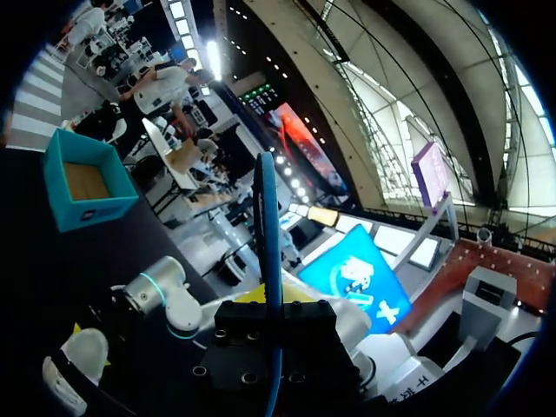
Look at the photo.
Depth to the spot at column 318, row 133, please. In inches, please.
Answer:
250.2 inches
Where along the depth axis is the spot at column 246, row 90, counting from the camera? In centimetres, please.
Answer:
608.4 centimetres
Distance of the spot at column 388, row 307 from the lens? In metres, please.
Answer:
1.218 metres
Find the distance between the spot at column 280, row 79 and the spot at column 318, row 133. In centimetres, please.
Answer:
265.2 centimetres
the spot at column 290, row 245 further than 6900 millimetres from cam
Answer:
no
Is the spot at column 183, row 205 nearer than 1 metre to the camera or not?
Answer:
no
